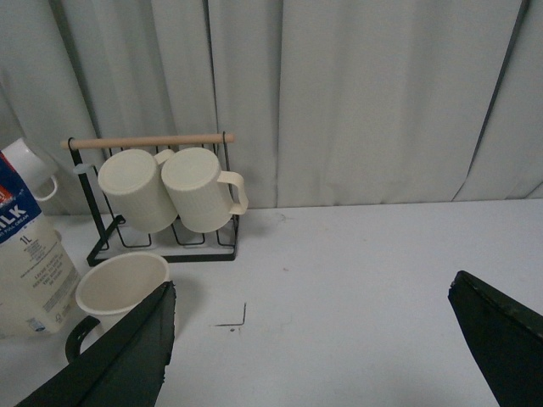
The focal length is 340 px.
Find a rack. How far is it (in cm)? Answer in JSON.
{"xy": [185, 242], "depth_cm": 54.0}
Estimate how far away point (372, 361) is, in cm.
36.2
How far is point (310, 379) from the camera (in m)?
0.346
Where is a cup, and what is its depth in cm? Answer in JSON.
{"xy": [195, 180], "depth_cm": 41.1}
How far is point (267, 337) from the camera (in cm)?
39.2
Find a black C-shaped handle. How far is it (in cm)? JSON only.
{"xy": [83, 328], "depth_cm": 31.6}
